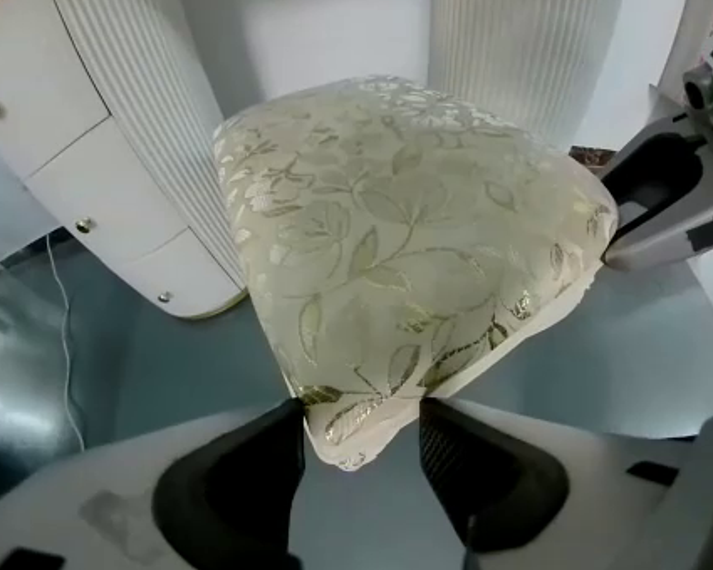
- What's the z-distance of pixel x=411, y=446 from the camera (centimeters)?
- Approx. 40.2 cm.
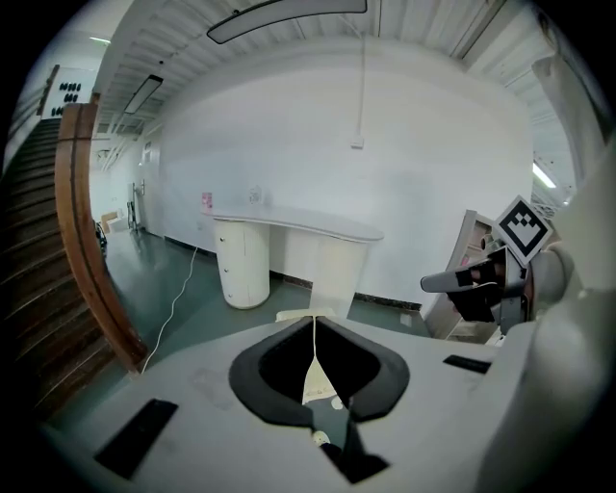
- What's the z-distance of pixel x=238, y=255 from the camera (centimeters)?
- Approx. 86.3 cm.
